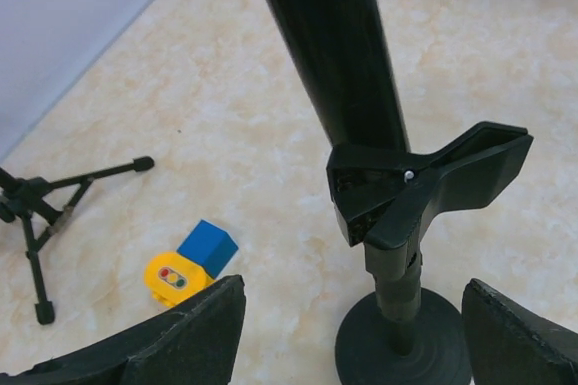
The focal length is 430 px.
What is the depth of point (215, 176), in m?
0.470
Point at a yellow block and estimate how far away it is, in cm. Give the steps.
Location: (178, 278)
Edges: (150, 289), (194, 264)
Size in the image = √((194 - 150)² + (289 - 264)²) = 51 px
Real size ≈ 4.3 cm
Depth = focal length × real size / size in the image = 430 × 4.3 / 51 = 36.3 cm
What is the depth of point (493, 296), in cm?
12.0
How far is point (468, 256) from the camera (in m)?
0.383
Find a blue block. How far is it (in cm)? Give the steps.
Location: (208, 248)
Edges: (190, 233), (227, 261)
Size in the image = √((227 - 190)² + (261 - 233)²) = 46 px
Real size ≈ 4.2 cm
Depth = focal length × real size / size in the image = 430 × 4.2 / 46 = 39.3 cm
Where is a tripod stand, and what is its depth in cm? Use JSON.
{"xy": [19, 203], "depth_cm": 39.9}
